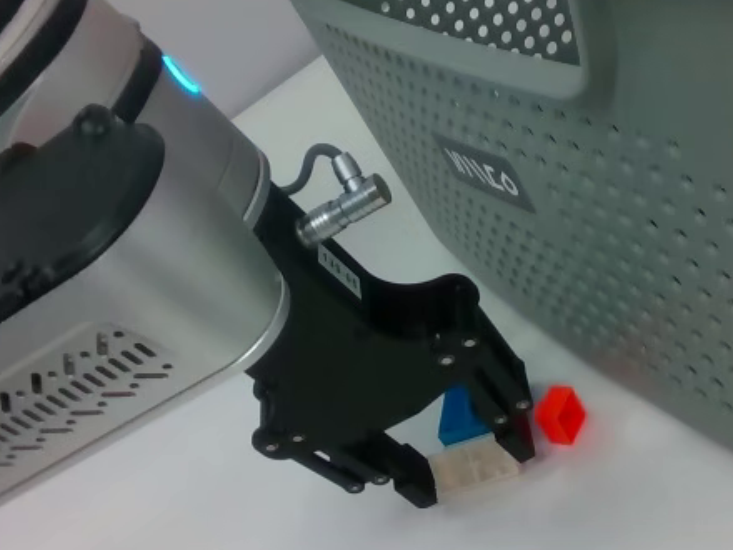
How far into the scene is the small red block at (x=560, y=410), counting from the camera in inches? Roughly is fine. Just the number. 14
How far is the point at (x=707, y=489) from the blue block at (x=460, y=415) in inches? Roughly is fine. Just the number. 4
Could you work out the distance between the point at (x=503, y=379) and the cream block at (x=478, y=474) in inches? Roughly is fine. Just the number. 2
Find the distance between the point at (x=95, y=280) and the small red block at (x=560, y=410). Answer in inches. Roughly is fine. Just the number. 8
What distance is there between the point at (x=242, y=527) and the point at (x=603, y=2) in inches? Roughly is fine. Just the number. 11
